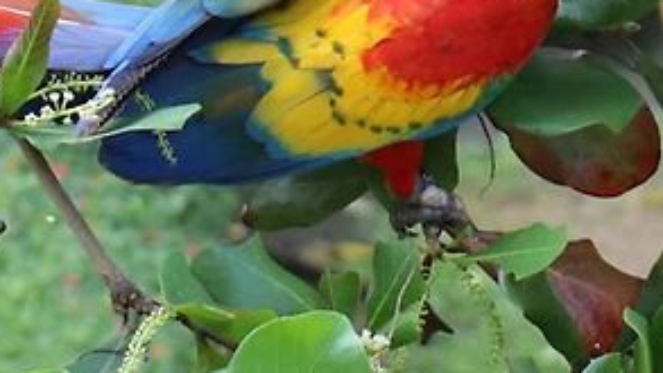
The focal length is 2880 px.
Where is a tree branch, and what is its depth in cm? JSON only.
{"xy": [87, 236], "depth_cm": 192.1}
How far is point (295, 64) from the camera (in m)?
1.952
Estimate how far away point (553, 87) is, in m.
2.012
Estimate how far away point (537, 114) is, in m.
2.001
